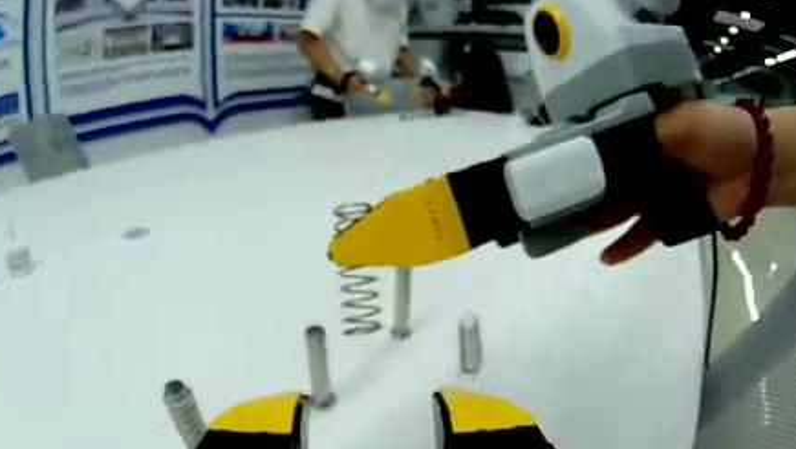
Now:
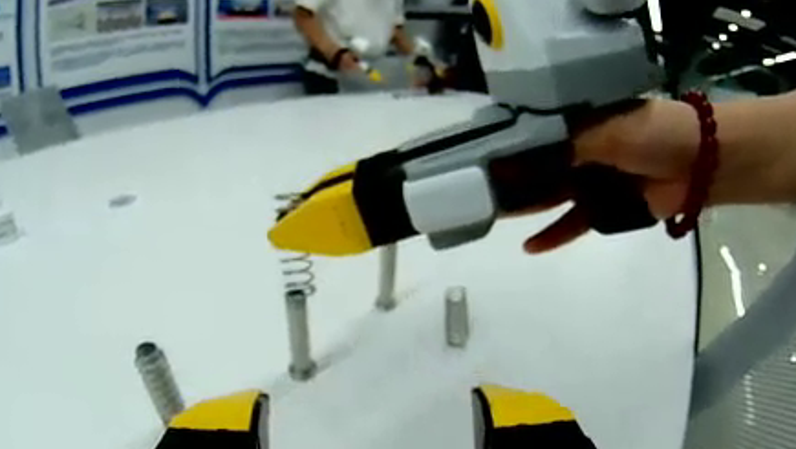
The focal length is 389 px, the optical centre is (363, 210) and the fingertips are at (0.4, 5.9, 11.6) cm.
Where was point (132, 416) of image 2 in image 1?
out of view
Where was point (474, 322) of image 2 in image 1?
[487, 347]
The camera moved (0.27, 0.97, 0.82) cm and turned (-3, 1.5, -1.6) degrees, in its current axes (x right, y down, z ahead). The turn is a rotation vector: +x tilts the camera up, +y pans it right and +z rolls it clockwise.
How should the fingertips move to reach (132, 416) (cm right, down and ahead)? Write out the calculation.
Same point in image 1: out of view, so can't triangulate
Estimated depth ~ 16.8 cm
Right of the camera ~ -13.0 cm
Down from the camera ~ 11.6 cm
From the fingertips = (right, down, depth) - fingertips = (-13.0, 11.6, 16.8) - (0.4, 5.9, 11.6) = (-13.4, 5.7, 5.2) cm
Between the fingers? no
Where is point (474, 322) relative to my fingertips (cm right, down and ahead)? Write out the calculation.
Same point in image 1: (487, 347)
Lens distortion: small
Corrected for the turn = (487, 347) rotated by (3, -1.5, 1.6) degrees = (470, 327)
Disparity in y = 327 - 322 = 5 px, too small to triangulate
Estimated depth ~ 26.4 cm
Right of the camera ~ 8.0 cm
Down from the camera ~ 8.0 cm
From the fingertips = (right, down, depth) - fingertips = (8.0, 8.0, 26.4) - (0.4, 5.9, 11.6) = (7.6, 2.1, 14.8) cm
Between the fingers? no
